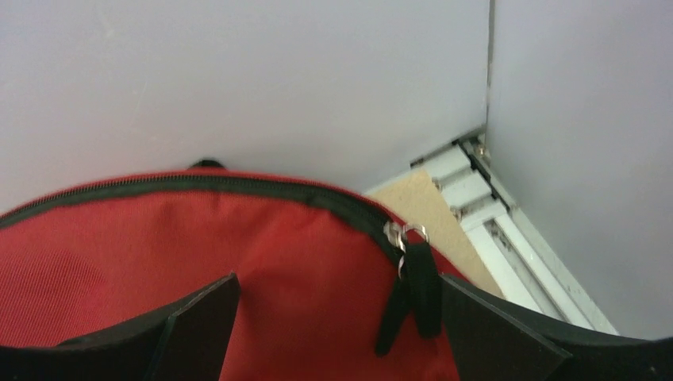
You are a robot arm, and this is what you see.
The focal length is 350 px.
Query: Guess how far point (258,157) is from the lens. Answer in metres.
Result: approximately 0.235 m
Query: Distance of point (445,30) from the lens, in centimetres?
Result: approximately 20.8 cm
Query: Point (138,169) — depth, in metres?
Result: approximately 0.212 m
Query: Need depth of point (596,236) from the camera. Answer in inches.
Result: approximately 7.8 in
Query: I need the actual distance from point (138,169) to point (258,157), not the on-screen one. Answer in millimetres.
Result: approximately 73 mm
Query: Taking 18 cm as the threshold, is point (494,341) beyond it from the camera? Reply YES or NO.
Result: NO
